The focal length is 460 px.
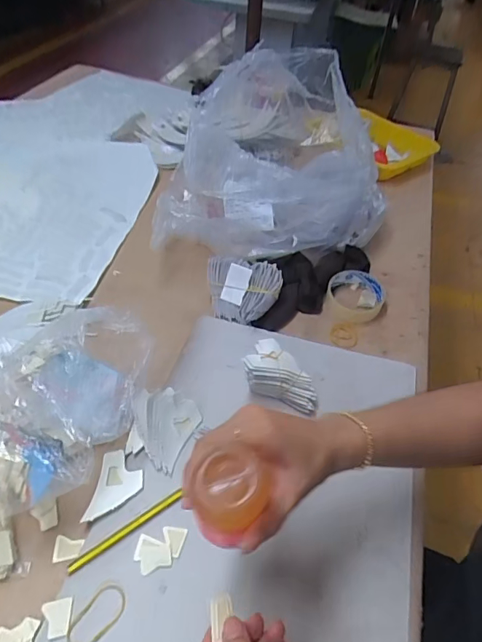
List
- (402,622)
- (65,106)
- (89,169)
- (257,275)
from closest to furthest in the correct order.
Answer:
(402,622)
(257,275)
(89,169)
(65,106)

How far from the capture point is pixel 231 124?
0.894 metres

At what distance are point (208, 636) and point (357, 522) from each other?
0.196 metres

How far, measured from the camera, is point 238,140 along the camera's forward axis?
35.89 inches

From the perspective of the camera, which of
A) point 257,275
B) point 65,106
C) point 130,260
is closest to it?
point 257,275

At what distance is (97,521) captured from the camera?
0.445 meters

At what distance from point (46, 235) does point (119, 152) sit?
25.2 cm

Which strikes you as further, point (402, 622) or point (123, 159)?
point (123, 159)

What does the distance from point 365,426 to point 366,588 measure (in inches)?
6.52

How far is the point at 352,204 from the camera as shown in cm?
70.2

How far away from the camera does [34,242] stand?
738mm

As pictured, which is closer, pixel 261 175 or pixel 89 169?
pixel 261 175

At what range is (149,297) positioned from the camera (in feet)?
2.153

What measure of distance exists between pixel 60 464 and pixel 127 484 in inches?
4.92

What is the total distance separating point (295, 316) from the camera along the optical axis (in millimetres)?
659

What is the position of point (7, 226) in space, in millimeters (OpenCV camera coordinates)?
(-389, -158, 768)

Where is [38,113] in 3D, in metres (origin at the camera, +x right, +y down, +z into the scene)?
(-0.445, -0.456, 1.015)

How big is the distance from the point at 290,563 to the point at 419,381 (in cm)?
29.3

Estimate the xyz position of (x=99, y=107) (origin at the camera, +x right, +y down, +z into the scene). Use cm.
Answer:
(-32.8, -49.4, 106.6)

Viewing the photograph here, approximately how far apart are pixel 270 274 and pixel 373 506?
320mm

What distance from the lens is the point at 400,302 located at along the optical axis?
68.7cm

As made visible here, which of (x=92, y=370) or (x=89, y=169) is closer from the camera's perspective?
(x=92, y=370)

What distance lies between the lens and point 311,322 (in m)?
0.655
